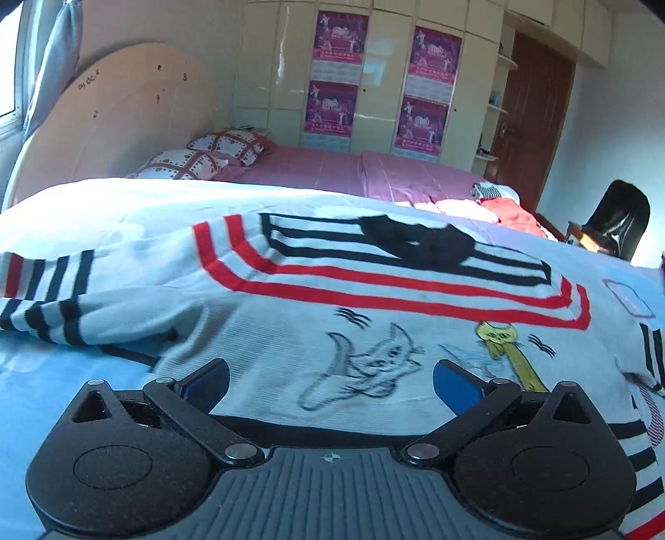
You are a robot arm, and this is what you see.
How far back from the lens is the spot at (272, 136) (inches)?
91.0 in.
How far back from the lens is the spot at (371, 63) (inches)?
76.2 in.
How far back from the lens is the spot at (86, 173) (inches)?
30.7 in.
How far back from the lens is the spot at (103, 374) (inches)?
6.6 in.
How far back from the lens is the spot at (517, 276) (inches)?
13.4 in.
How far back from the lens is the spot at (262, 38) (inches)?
70.1 in.
